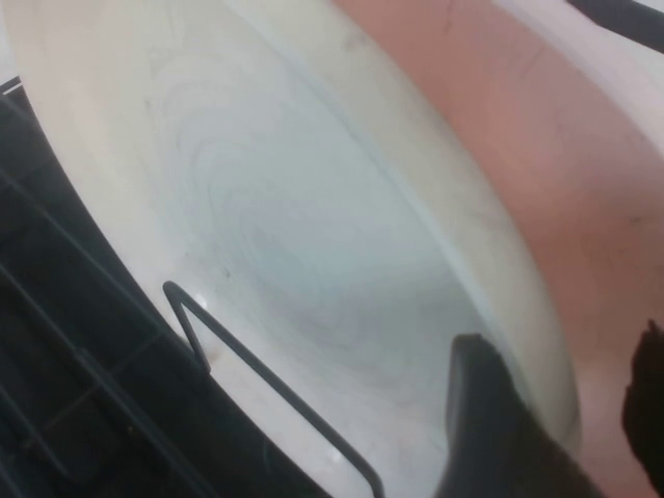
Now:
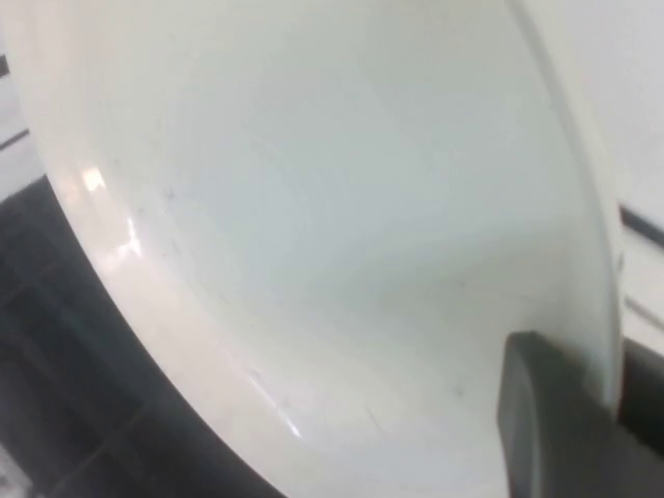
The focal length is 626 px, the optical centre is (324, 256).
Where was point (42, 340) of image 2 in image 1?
out of view
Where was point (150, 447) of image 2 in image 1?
out of view
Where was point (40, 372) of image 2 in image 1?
out of view
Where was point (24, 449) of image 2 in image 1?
out of view
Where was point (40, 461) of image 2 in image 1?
out of view
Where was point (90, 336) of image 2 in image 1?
out of view
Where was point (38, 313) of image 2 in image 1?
out of view
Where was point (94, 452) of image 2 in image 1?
out of view
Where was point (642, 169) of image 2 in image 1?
out of view
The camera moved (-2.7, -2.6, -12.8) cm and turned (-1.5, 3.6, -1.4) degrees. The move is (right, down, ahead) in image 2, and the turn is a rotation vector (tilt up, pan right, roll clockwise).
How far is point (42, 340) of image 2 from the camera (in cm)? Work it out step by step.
Same point in image 1: out of view, so can't triangulate
Estimated depth: about 40.3 cm
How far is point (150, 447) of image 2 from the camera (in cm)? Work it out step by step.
Same point in image 1: out of view, so can't triangulate
Estimated depth: about 36.5 cm
